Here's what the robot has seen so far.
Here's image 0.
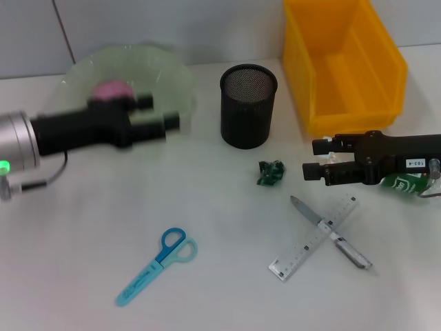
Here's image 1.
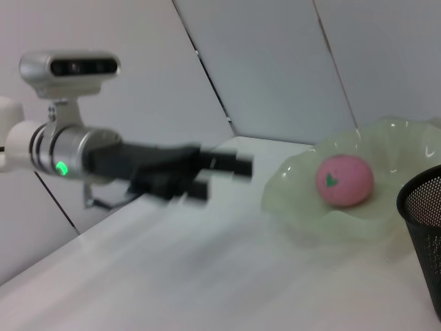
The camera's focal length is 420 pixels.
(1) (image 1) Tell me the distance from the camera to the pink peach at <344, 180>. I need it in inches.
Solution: 19.0
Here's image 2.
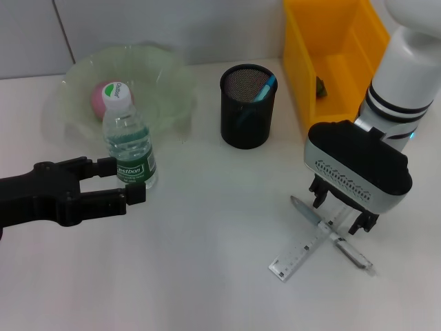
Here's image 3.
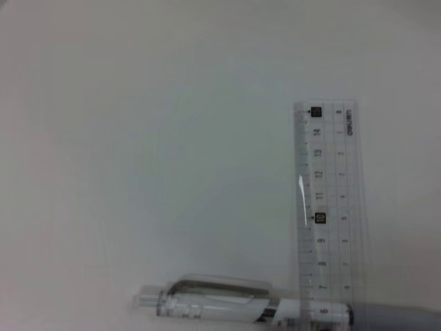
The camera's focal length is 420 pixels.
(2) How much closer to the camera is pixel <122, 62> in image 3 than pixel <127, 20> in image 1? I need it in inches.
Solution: 24.9
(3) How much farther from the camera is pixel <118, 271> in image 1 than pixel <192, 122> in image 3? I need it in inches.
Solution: 17.2
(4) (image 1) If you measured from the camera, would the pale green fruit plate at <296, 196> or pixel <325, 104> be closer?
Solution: pale green fruit plate at <296, 196>
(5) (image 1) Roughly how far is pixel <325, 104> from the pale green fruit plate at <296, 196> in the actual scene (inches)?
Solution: 7.1
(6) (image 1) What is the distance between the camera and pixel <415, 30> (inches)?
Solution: 17.6
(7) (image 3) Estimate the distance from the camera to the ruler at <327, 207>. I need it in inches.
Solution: 7.6
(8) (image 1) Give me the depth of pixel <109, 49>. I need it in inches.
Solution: 32.5
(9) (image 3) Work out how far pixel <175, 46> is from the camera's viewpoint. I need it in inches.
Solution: 7.8
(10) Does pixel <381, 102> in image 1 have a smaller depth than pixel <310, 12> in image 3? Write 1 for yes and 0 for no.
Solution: 0
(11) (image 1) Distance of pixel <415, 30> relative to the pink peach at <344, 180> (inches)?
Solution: 7.0
